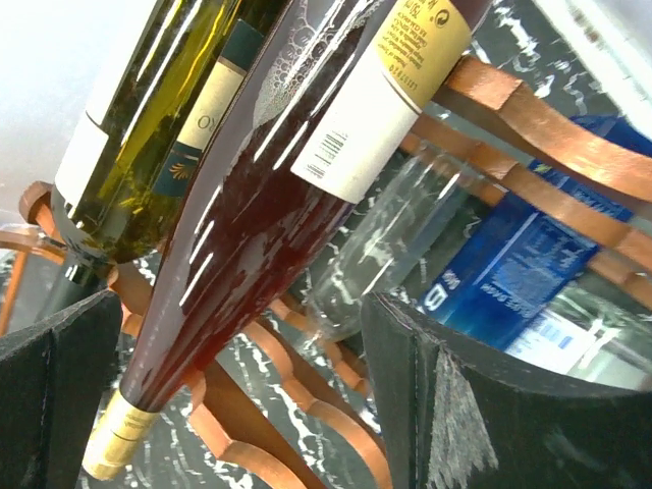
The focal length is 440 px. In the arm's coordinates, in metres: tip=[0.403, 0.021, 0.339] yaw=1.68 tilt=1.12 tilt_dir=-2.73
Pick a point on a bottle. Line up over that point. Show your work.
Bottle: at (334, 96)
Going straight down, the gripper lands at: (430, 312)
Offset right in the picture ≈ 0.028 m (measured parallel to the ground, though from here the point appears left of the landing spot)
Offset up in the picture ≈ 0.075 m
Picture right, in the arm's axes = (cos(yaw), sin(yaw)) = (cos(1.68), sin(1.68)) = (-0.109, 0.994)
Picture up, in the arm's axes = (-sin(yaw), cos(yaw)) = (-0.994, -0.109)
Move = offset right * picture right + offset up * picture up = 0.028 * (-0.109, 0.994) + 0.075 * (-0.994, -0.109) = (-0.078, 0.020) m
New position = tip + move = (0.403, 0.021) + (-0.078, 0.020) = (0.325, 0.041) m
Length of the move = sqrt((-0.078)^2 + 0.020^2) = 0.081 m
Lined up to begin with (within 0.02 m)? 0.081 >= 0.02, so no
